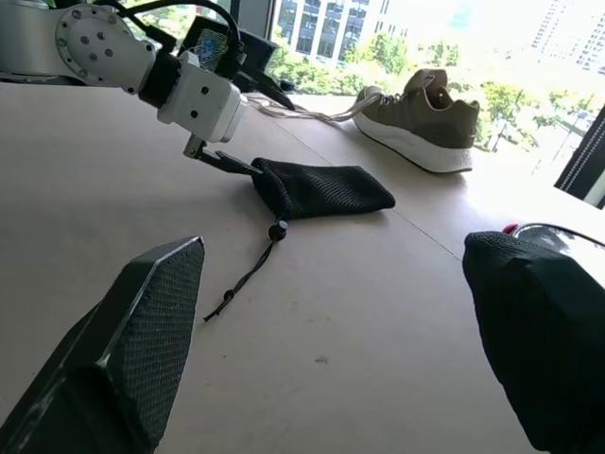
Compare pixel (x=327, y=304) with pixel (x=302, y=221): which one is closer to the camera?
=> Pixel (x=327, y=304), by the look of it.
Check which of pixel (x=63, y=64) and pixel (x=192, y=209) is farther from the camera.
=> Looks like pixel (x=192, y=209).
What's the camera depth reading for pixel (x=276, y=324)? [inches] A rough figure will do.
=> Pixel (x=276, y=324) sits about 10 inches away.
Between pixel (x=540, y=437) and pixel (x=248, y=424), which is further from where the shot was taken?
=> Pixel (x=248, y=424), it's more distant.
